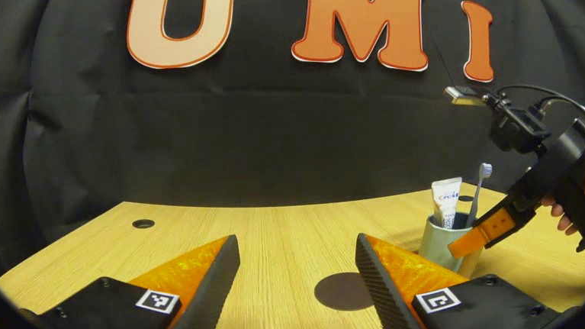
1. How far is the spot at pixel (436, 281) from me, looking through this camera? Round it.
approximately 8 centimetres
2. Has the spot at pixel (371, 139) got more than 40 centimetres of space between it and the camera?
yes
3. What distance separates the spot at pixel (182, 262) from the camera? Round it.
approximately 11 centimetres
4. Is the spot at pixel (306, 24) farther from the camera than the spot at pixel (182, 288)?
yes
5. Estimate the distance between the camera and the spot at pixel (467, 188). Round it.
approximately 69 centimetres
